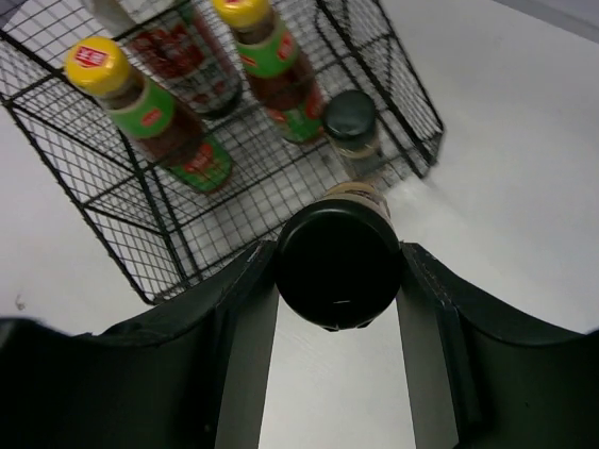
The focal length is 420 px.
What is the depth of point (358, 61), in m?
0.44
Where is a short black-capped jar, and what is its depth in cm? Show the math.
Position in the image: (337, 266)
Opposite edges: (285, 301), (392, 227)
Apparent size = √((392 − 285)² + (301 − 227)²) = 130 px
Physical size ≈ 4.0 cm
Depth = focal length × physical size ÷ apparent size = 420 × 4.0 ÷ 130 = 12.9 cm
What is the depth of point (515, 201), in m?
0.40
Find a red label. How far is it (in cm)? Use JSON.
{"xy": [177, 46], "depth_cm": 31.0}
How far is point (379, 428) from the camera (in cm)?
36.1
